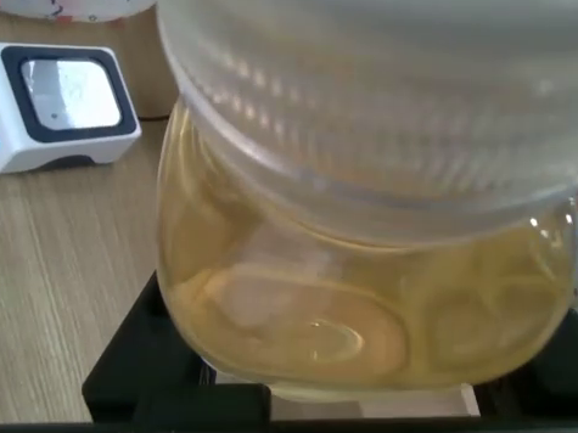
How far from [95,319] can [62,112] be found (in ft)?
0.588

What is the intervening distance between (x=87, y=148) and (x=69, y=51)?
0.274ft

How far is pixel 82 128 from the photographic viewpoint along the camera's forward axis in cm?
33.7

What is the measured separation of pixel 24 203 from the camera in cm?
33.7

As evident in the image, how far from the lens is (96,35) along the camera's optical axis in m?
0.443

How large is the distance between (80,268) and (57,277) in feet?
0.068

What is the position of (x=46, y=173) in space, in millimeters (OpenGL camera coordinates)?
(-218, 39, -358)

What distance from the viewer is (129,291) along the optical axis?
1.251ft

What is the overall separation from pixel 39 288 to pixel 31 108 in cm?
14.5

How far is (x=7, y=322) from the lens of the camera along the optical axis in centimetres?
30.7

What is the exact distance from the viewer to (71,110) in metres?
0.333

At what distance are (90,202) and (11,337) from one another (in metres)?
0.132

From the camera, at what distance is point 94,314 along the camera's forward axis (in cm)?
35.3

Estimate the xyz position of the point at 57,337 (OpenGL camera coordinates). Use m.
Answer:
(-0.190, -0.100, -0.328)

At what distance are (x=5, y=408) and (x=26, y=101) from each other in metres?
0.231

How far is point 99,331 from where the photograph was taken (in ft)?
1.155

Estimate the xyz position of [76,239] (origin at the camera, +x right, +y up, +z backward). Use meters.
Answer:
(-0.192, -0.020, -0.359)

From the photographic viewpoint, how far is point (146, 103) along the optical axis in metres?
0.459
